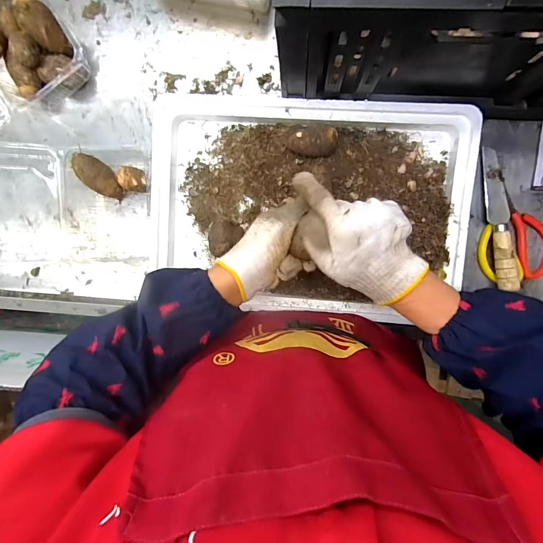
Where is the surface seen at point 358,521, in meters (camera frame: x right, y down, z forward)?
(0.045, 0.130, 0.169)

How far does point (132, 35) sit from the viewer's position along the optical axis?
490 mm

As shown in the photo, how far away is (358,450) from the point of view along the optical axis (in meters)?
0.20

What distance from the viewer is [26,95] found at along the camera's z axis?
0.49 meters

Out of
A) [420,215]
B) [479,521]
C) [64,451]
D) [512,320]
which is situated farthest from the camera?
[420,215]

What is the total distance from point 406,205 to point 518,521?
1.199 ft

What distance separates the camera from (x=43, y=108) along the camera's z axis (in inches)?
20.17

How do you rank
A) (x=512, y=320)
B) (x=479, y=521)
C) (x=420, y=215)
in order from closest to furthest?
(x=479, y=521) < (x=512, y=320) < (x=420, y=215)

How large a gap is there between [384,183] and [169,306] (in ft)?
1.11

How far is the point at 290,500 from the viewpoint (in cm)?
18.2

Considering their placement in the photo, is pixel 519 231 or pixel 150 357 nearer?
pixel 150 357

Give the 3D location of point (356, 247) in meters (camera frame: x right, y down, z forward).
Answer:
(0.079, -0.022, 0.302)

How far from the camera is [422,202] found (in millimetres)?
456

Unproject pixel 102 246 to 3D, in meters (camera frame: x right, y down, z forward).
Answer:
(-0.272, -0.040, 0.524)

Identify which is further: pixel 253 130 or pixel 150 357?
pixel 253 130

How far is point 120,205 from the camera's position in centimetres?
51.6

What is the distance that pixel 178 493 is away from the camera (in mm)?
186

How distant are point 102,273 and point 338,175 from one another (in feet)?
1.31

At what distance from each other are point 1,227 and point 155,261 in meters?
0.29

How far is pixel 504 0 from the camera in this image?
251 mm

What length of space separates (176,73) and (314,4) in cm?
30.6

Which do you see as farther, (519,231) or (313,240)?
(519,231)

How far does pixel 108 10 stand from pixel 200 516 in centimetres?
65.0
